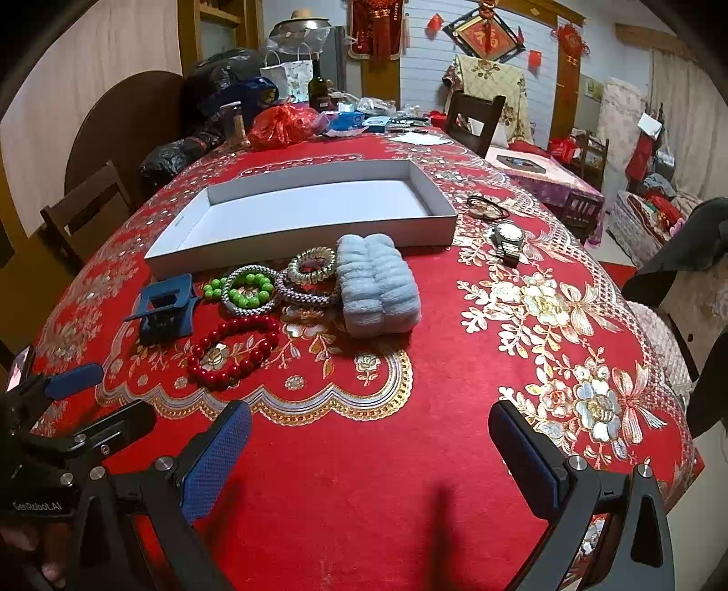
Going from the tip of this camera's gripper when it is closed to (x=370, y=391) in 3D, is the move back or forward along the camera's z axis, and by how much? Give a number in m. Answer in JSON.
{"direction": "forward", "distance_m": 0.037}

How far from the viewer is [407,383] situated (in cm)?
16.9

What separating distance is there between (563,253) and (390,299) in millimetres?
248

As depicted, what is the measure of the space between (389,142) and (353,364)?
67.5cm

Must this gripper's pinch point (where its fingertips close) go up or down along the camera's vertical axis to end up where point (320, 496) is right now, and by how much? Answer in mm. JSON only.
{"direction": "down", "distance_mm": 53}

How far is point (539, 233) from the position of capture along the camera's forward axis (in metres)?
0.295

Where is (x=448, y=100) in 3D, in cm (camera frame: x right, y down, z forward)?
(80.9, -218.4, 200.9)

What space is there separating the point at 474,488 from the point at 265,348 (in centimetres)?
15.7

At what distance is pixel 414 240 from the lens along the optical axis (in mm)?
259

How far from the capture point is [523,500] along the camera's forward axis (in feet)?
0.372

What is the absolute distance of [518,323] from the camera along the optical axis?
0.197 meters

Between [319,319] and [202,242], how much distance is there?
0.730 feet

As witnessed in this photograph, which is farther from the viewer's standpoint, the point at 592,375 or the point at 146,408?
the point at 592,375

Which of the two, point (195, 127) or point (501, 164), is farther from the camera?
point (501, 164)

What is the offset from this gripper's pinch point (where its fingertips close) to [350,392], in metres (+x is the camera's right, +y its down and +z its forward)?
(-0.011, 0.005, 0.038)

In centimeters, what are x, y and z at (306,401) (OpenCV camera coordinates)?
(-3.6, 4.7, 16.4)

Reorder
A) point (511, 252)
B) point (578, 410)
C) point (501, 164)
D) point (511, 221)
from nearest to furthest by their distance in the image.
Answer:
point (578, 410) < point (511, 252) < point (511, 221) < point (501, 164)

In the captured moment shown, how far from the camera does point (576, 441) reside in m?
0.130

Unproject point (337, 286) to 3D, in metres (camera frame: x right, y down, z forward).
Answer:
(-0.021, -0.027, 0.207)

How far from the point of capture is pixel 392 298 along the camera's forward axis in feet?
0.565

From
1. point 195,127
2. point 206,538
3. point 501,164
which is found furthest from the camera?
point 501,164

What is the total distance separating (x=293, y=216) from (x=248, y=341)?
0.195 metres

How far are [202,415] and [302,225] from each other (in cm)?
23.2

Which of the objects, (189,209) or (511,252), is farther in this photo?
(189,209)

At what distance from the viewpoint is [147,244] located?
331 millimetres

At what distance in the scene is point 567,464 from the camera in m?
0.061

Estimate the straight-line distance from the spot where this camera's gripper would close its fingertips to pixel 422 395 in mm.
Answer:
48
